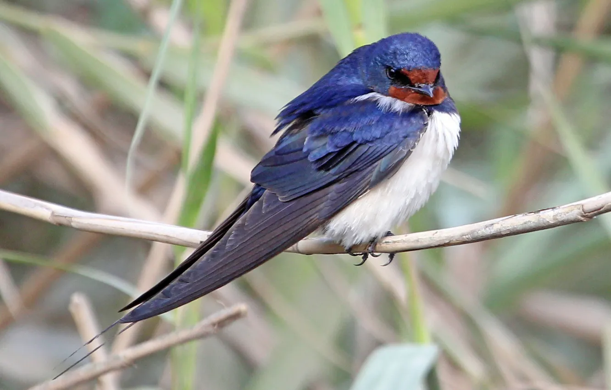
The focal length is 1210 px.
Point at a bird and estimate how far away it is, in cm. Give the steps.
Position in the image: (333, 167)
Edges: (115, 323), (441, 74)
Size in pixels = sqrt((441 - 115)^2 + (323 - 74)^2) = 410 px
True size ≈ 13.7 cm
Depth = focal length * true size / size in pixels = 1210 * 13.7 / 410 = 40.4 cm
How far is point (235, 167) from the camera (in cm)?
47.8
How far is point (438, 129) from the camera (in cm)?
41.0
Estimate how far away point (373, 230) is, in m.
0.40
